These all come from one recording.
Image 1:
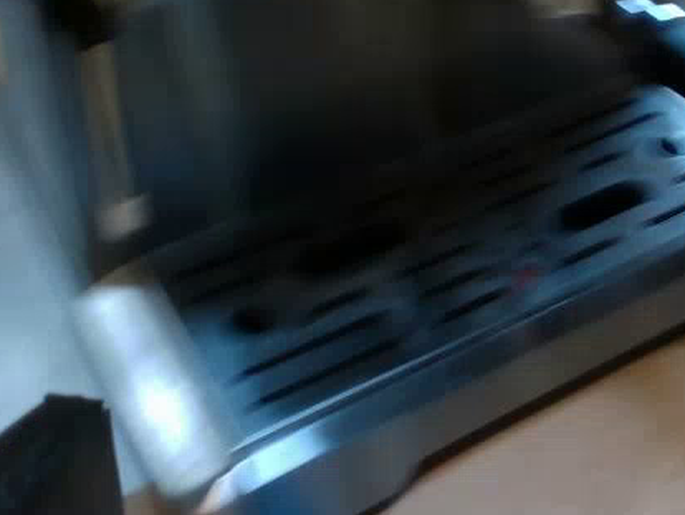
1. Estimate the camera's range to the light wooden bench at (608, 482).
40.8 centimeters
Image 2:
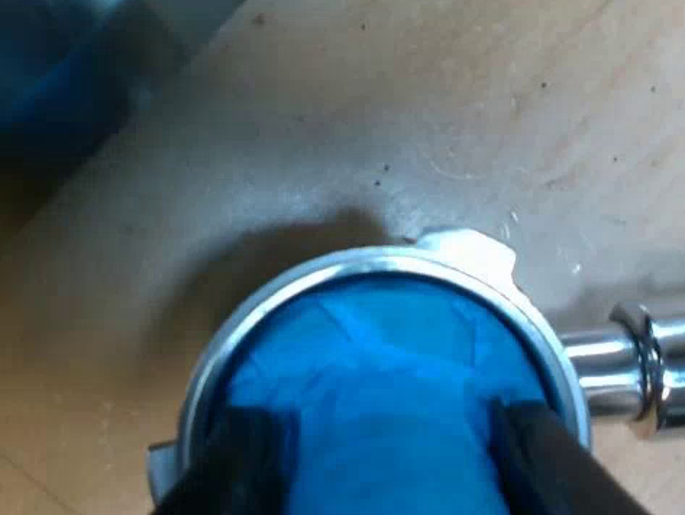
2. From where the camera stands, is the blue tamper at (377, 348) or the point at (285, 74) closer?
The blue tamper at (377, 348)
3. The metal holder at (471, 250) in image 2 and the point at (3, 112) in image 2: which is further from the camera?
The metal holder at (471, 250) in image 2
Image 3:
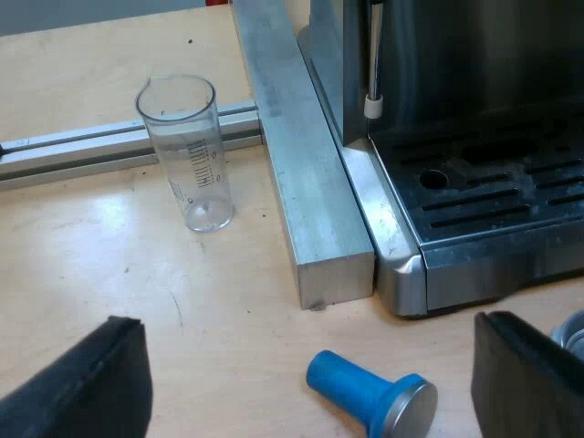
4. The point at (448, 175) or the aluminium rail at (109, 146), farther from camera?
The aluminium rail at (109, 146)
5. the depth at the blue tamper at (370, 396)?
29.8 centimeters
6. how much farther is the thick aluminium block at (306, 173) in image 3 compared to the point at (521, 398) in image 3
30.2 centimeters
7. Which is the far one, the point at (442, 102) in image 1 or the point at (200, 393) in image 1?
The point at (442, 102) in image 1
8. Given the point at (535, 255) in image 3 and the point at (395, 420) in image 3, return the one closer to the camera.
The point at (395, 420) in image 3
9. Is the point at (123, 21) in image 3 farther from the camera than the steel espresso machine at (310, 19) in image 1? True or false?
True
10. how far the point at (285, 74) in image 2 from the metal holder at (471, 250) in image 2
4.1 centimeters
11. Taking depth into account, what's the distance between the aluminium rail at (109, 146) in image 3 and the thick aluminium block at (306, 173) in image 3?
18.3 centimeters
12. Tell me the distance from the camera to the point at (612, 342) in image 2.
13.6 centimeters
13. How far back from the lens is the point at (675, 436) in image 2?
13.7 centimeters
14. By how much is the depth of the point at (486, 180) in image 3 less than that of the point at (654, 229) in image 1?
5.8 centimeters
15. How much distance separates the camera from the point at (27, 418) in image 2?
13.9 centimeters
